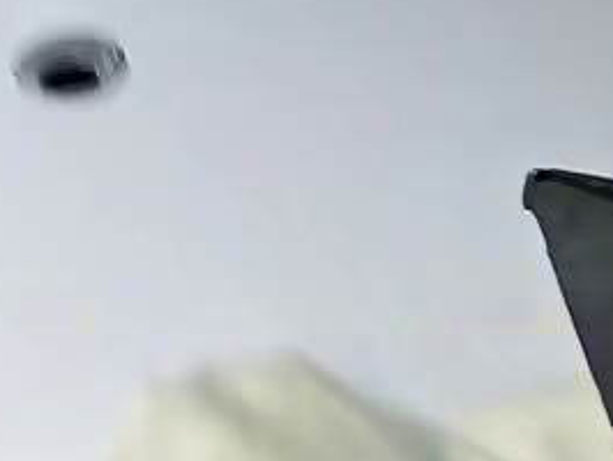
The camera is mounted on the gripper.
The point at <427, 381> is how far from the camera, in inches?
It's about 10 inches away.
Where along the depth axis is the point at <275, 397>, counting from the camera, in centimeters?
It's about 23 centimeters away.
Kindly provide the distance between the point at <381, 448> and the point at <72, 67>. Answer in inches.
They're about 10 inches apart.
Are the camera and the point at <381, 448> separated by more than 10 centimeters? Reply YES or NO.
YES
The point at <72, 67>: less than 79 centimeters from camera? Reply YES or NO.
YES
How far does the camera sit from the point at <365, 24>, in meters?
I'd say 0.38 meters.
